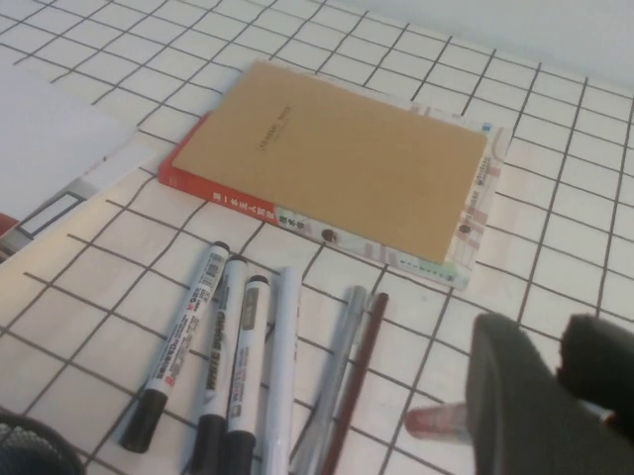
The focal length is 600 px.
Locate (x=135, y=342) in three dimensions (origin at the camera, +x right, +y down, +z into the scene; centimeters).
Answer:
(-10.7, 6.1, 37.0)

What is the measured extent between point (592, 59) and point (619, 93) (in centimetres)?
4.4

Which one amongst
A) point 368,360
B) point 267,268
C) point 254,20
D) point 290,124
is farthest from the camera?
point 254,20

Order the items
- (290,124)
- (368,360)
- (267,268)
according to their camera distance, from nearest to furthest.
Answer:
(368,360)
(267,268)
(290,124)

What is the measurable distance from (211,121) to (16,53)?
22.3 cm

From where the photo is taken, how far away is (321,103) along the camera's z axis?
507mm

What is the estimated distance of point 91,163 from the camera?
41.5 centimetres

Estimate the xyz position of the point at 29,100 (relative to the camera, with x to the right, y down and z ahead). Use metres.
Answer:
(-0.209, -0.108, 0.451)

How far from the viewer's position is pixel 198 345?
1.223 ft

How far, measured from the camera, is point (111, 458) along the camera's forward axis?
32.3cm

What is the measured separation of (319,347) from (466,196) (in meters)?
0.168

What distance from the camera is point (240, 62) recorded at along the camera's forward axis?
0.582 metres

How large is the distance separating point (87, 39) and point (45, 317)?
1.072ft

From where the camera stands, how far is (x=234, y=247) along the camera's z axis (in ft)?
1.396

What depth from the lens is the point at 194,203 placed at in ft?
1.480

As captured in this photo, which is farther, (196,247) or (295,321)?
(196,247)

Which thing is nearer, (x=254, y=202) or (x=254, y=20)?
(x=254, y=202)

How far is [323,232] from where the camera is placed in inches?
17.00

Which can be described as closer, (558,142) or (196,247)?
(196,247)

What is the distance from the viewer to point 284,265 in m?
0.420

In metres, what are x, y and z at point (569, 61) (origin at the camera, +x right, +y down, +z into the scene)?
(0.266, -0.187, 0.618)

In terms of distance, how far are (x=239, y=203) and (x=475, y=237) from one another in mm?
174

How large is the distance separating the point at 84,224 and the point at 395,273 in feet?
0.736
